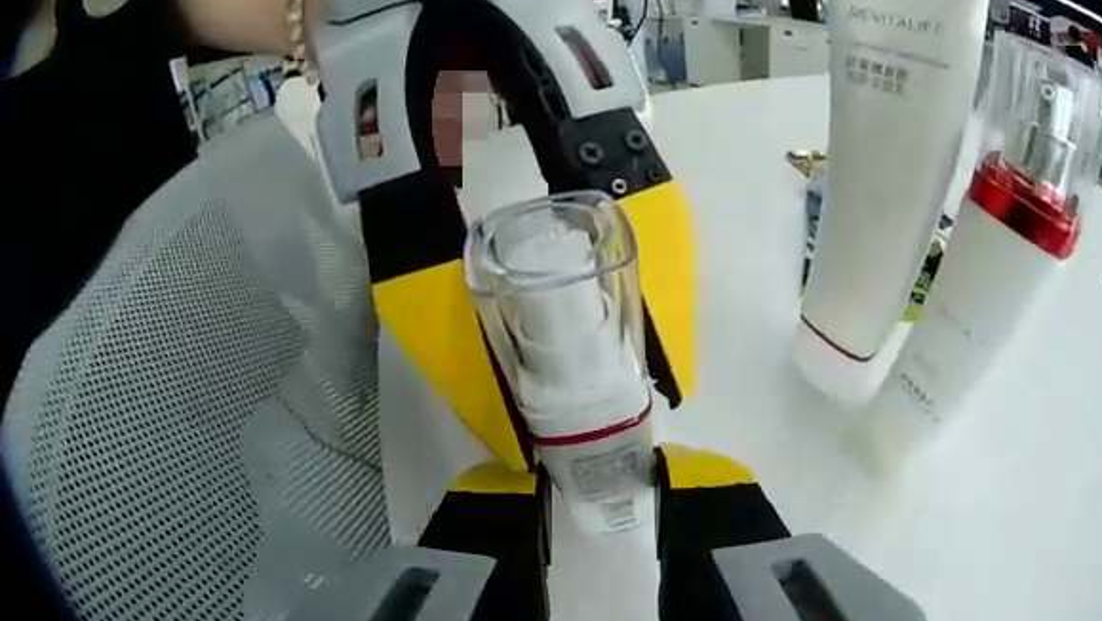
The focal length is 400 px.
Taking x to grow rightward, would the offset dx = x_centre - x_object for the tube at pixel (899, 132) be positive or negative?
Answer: negative
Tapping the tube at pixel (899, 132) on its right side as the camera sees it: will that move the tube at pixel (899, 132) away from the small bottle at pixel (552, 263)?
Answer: no
